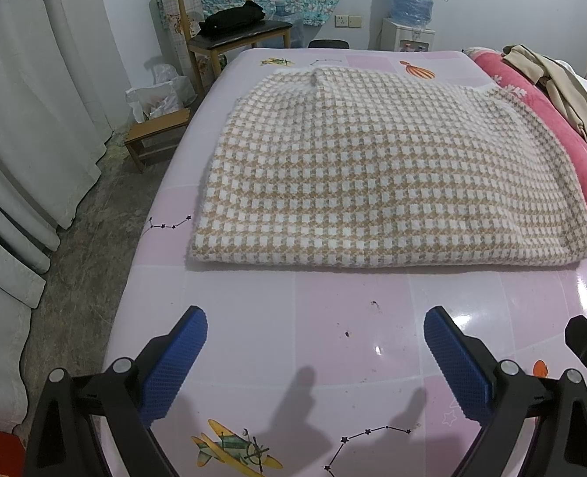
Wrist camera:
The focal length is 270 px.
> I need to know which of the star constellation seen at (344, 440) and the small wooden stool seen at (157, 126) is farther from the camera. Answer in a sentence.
Between the star constellation seen at (344, 440) and the small wooden stool seen at (157, 126), the object deeper in the scene is the small wooden stool.
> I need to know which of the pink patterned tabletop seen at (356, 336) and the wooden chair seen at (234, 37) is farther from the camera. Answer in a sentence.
Between the pink patterned tabletop seen at (356, 336) and the wooden chair seen at (234, 37), the object deeper in the scene is the wooden chair.
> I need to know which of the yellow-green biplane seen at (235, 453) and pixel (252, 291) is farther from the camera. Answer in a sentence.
Between the yellow-green biplane seen at (235, 453) and pixel (252, 291), the object deeper in the scene is pixel (252, 291).
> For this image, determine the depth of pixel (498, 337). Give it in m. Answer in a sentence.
From the viewpoint of this photo, pixel (498, 337) is 0.170 m away.
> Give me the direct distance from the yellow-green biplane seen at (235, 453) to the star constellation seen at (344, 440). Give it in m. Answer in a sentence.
The vector from the yellow-green biplane seen at (235, 453) to the star constellation seen at (344, 440) has a length of 0.080 m.
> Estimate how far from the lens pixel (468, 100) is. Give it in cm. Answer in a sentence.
Relative to the camera, pixel (468, 100) sits at a depth of 27.0 cm.
